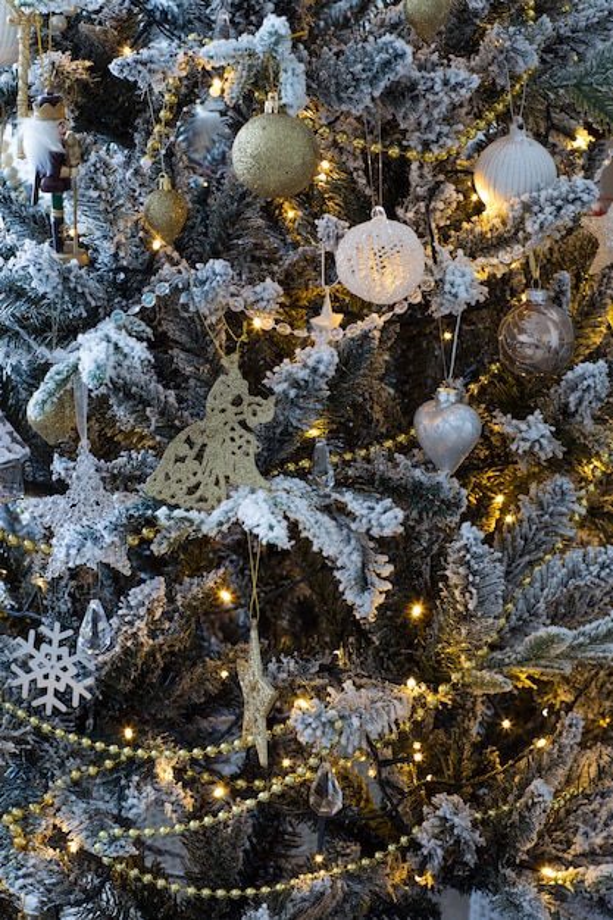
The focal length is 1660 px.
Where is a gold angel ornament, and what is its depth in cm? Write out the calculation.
Position in the image: (215, 447)
Edges: (178, 506), (249, 393)
Span in the image = sqrt((249 - 178)**2 + (506 - 393)**2) = 133 px
Real span ~ 11.5 cm
Depth = focal length * real span / span in the image = 1660 * 11.5 / 133 = 143.5 cm
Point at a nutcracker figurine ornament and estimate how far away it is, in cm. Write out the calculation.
Position in the image: (55, 168)
Edges: (44, 94), (68, 260)
Span in the image = sqrt((68 - 44)**2 + (260 - 94)**2) = 168 px
Real span ~ 14.3 cm
Depth = focal length * real span / span in the image = 1660 * 14.3 / 168 = 141.3 cm
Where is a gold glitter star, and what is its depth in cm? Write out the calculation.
Position in the image: (255, 695)
Edges: (252, 622), (263, 766)
Span in the image = sqrt((263 - 252)**2 + (766 - 622)**2) = 144 px
Real span ~ 13.1 cm
Depth = focal length * real span / span in the image = 1660 * 13.1 / 144 = 151.0 cm
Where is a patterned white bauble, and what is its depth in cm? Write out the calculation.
Position in the image: (380, 259)
Edges: (360, 224), (402, 299)
Span in the image = sqrt((402 - 360)**2 + (299 - 224)**2) = 86 px
Real span ~ 7.2 cm
Depth = focal length * real span / span in the image = 1660 * 7.2 / 86 = 139.0 cm
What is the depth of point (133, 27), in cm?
154.4
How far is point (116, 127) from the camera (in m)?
1.62
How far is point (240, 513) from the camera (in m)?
1.39
